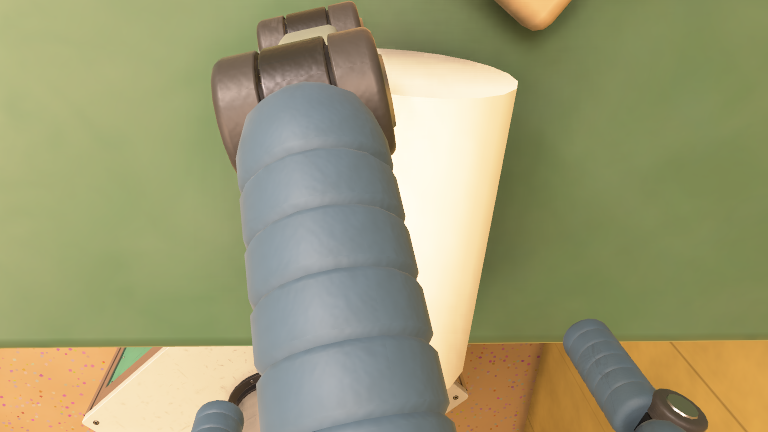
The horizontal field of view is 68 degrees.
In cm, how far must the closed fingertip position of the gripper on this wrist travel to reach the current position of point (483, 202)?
4.1

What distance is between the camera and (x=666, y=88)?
0.210 m

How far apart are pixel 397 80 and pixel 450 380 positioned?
101mm

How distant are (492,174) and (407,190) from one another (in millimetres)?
28

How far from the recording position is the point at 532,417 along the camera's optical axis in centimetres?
154.7

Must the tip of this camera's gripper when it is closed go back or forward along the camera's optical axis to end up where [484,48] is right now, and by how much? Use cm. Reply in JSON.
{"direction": "forward", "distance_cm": 2.3}

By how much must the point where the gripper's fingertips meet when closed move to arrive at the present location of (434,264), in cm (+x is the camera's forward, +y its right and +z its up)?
(-1.3, 1.5, 0.8)

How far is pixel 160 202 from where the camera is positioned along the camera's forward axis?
21.1cm

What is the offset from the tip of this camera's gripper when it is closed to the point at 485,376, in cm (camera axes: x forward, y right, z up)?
(133.2, 26.9, -40.3)

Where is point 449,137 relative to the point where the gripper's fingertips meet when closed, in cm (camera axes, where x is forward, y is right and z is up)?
(-3.0, 1.7, 4.2)

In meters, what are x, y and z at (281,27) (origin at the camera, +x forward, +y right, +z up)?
(0.097, -0.017, 0.032)

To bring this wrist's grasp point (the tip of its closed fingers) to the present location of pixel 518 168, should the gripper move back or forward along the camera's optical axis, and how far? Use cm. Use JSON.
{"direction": "forward", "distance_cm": 4.4}

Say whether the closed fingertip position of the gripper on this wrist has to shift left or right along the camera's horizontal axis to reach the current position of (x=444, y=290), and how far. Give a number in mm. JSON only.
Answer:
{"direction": "right", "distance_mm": 19}

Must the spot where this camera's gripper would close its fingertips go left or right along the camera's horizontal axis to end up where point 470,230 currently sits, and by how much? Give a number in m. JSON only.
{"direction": "right", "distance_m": 0.026}

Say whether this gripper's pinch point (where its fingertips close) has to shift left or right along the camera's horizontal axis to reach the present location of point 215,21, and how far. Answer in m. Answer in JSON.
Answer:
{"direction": "left", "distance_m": 0.054}

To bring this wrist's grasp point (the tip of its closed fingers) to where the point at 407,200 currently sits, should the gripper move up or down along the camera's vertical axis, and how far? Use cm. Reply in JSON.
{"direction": "up", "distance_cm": 2.6}

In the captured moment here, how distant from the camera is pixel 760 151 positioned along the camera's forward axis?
226 mm

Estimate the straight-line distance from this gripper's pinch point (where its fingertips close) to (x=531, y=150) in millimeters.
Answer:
84

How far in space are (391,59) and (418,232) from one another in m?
0.059

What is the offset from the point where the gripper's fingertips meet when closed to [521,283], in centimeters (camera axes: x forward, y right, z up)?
(6.9, 6.0, -0.7)
